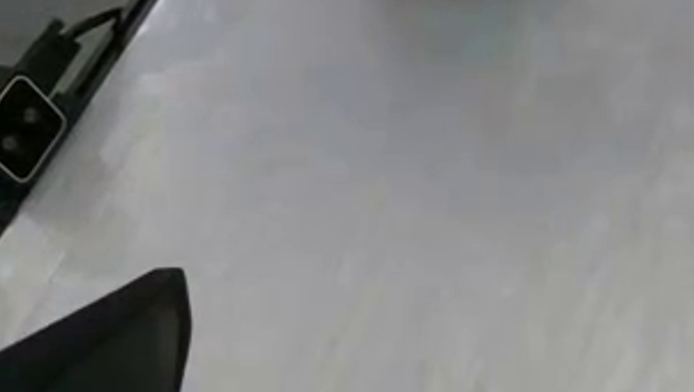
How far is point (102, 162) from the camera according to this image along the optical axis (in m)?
0.409

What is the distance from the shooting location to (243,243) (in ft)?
1.210

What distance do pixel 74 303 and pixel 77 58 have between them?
0.143m

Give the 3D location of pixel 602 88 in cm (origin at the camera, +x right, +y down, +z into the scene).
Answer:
(13.0, -5.5, 37.2)

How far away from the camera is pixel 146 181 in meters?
0.398

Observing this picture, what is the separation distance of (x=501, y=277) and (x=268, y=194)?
12.4 centimetres

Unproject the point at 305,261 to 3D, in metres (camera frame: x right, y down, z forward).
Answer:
(-0.019, 0.031, 0.357)

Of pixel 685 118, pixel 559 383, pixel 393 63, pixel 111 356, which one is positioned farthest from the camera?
pixel 393 63

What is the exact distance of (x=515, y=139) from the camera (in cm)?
36.8

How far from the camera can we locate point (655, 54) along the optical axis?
0.376 metres

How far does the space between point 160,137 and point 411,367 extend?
18.9 cm

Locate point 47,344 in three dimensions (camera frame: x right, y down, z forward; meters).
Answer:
(-0.031, 0.016, 0.080)

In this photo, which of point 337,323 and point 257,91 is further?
point 257,91

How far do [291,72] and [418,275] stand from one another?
143mm

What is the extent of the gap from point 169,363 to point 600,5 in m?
0.363

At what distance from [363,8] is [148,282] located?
0.352 m

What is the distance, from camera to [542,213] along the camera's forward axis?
345 millimetres

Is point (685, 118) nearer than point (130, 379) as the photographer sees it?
No

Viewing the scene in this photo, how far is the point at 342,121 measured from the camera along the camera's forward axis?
39.4 centimetres

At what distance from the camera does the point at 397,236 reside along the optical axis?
35.5cm

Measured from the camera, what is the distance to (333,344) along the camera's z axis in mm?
335

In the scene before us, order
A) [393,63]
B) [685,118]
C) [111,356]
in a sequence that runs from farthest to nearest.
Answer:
[393,63] > [685,118] > [111,356]

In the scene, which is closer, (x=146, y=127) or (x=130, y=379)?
(x=130, y=379)
